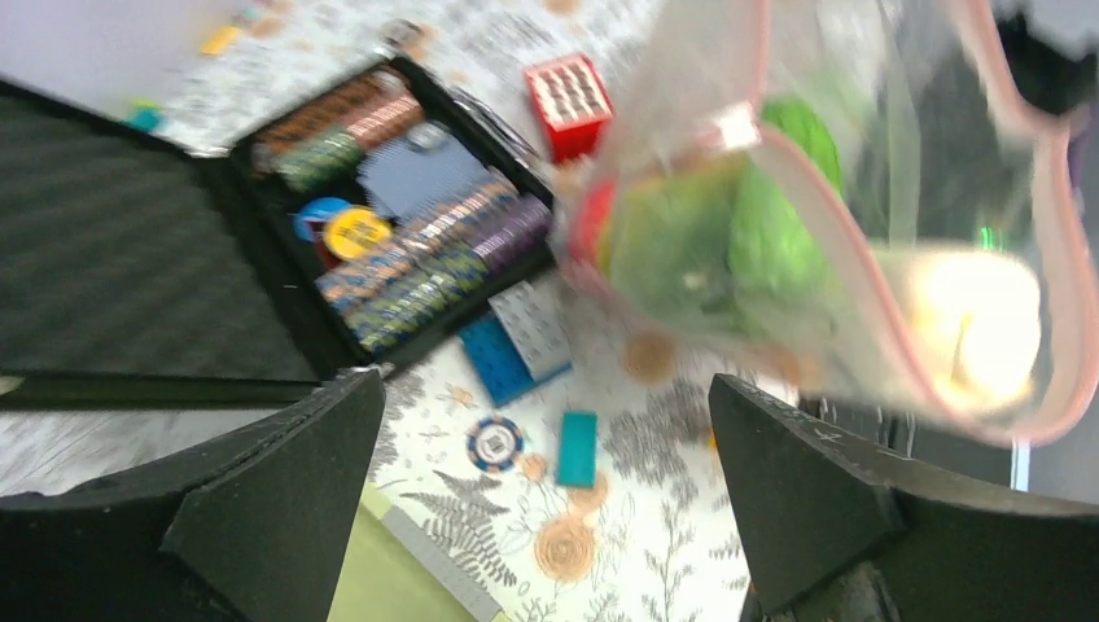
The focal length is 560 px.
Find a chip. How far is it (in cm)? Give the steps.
Location: (494, 447)
Edges: (495, 415), (495, 472)
Size in pixels = 472 - 415 = 57 px
Physical size ~ 4.0 cm
Depth = focal length * physical size / size in pixels = 560 * 4.0 / 57 = 39.3 cm
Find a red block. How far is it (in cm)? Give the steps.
Location: (570, 97)
Edges: (539, 117), (606, 94)
Size in pixels = sqrt((606 - 539)**2 + (117 - 94)**2) = 71 px
Physical size ~ 6.6 cm
Depth = focal length * physical size / size in pixels = 560 * 6.6 / 71 = 52.1 cm
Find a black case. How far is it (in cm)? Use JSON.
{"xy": [166, 310], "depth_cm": 34.0}
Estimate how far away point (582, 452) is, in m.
0.38
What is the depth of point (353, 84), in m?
0.54
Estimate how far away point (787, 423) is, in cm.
10.5
